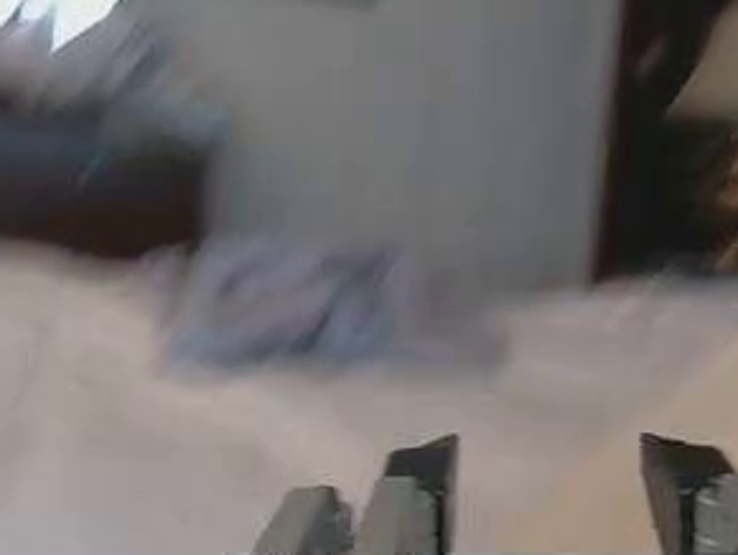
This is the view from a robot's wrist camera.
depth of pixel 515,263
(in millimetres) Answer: 3919mm
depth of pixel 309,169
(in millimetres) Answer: 3674mm
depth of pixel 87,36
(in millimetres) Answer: 3082mm
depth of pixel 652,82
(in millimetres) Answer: 3737mm
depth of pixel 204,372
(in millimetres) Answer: 1034mm
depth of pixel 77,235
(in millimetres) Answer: 3048mm
